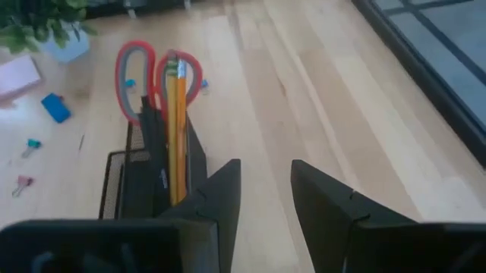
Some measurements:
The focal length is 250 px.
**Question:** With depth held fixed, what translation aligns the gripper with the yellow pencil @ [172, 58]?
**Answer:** left 0.067 m, up 0.044 m

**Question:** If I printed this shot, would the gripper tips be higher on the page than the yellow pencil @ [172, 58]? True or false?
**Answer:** false

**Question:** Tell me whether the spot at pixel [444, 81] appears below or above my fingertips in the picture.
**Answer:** above

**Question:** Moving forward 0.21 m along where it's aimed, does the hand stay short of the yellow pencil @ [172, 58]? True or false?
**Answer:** false

